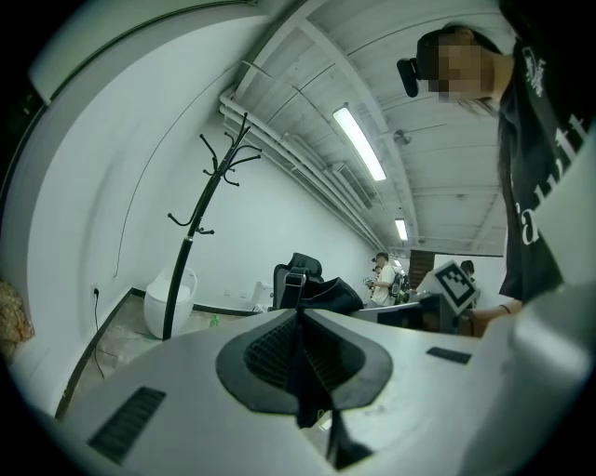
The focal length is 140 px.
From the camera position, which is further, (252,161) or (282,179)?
(282,179)

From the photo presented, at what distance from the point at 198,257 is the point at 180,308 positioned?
777mm

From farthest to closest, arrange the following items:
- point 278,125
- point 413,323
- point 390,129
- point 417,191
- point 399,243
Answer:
point 399,243 → point 417,191 → point 278,125 → point 390,129 → point 413,323

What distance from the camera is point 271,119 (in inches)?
69.69

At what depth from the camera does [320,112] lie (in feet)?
4.874

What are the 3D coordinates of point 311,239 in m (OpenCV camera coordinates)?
(0.246, 0.025, 2.857)

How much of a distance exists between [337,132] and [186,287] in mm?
2692

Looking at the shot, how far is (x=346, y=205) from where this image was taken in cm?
287.5

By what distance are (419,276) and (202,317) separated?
5701mm

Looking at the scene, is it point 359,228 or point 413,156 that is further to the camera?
point 359,228

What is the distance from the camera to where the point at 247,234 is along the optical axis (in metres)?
2.000

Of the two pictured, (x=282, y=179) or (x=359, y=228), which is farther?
(x=359, y=228)

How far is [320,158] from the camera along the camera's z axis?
7.483 feet

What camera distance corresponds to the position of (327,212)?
124.87 inches

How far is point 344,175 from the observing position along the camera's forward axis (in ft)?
7.340

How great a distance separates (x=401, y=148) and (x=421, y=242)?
3239 mm

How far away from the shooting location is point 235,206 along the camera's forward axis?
1867mm

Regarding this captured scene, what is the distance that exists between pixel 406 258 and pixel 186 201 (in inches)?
244.70

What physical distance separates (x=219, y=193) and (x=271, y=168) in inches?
38.63

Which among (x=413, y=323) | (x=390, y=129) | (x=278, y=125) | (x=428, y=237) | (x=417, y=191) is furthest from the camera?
(x=428, y=237)

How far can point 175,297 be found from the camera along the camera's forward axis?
56.6 cm

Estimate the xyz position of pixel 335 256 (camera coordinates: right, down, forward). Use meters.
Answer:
(0.897, 0.446, 3.405)

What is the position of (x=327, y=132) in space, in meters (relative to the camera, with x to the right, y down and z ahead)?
(0.409, -1.557, 1.761)
